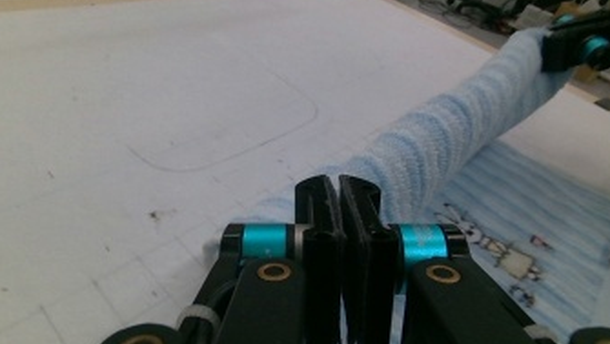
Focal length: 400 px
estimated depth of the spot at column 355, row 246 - 8.0 centimeters
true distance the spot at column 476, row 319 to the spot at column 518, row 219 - 22.6 centimeters
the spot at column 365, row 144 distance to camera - 28.4 centimeters
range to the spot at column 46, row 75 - 25.8 centimeters
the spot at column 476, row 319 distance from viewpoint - 5.9 centimeters
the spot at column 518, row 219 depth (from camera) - 25.6 centimeters
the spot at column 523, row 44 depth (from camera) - 25.2 centimeters
